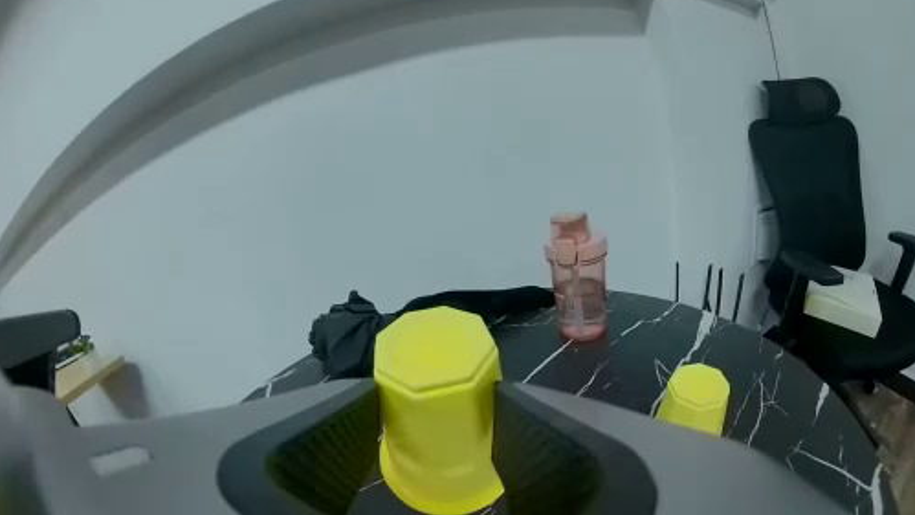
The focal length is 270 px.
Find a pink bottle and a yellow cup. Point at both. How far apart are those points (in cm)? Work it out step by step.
Pink bottle: at (580, 275), depth ≈ 33.9 cm
Yellow cup: at (439, 413), depth ≈ 9.8 cm
Offset in the image plane ≈ 19.1 cm
Depth offset = 33.9 - 9.8 = 24.1 cm
Distance = sqrt(offset in the image plane^2 + depth offset^2) = sqrt(19.1^2 + 24.1^2) = 30.8 cm
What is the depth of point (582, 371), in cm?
30.2
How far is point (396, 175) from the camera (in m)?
0.67
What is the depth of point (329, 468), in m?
0.07
